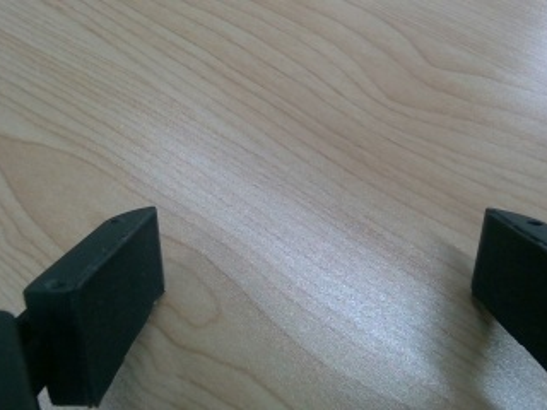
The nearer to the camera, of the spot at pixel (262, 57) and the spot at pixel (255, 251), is the spot at pixel (255, 251).
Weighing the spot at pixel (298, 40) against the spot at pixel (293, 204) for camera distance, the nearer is the spot at pixel (293, 204).
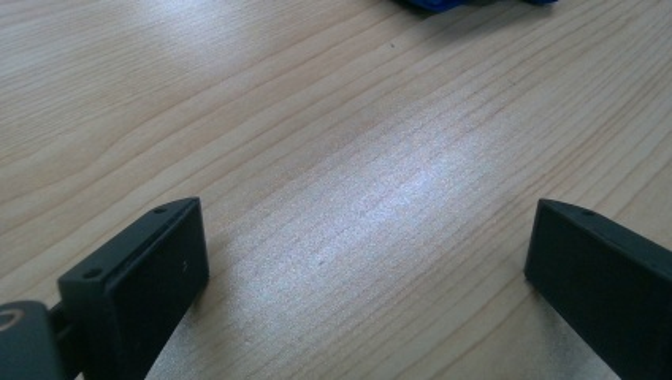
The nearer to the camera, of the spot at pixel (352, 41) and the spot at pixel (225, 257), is the spot at pixel (225, 257).
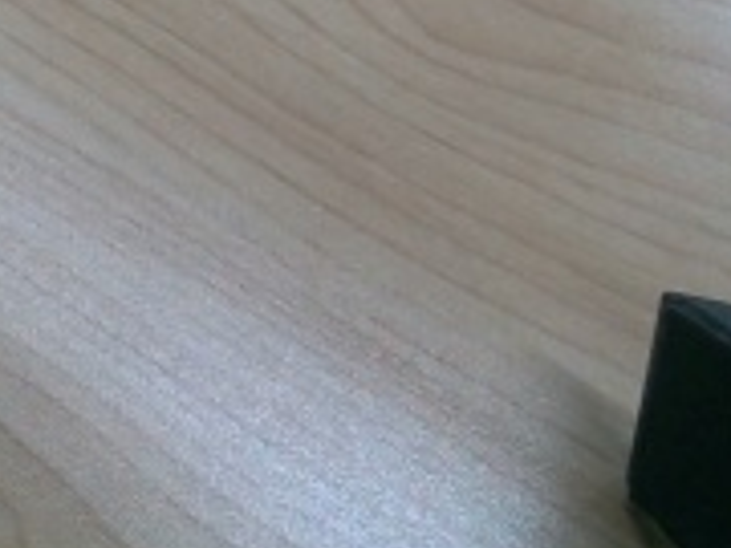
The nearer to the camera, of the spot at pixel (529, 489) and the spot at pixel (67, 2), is the spot at pixel (529, 489).
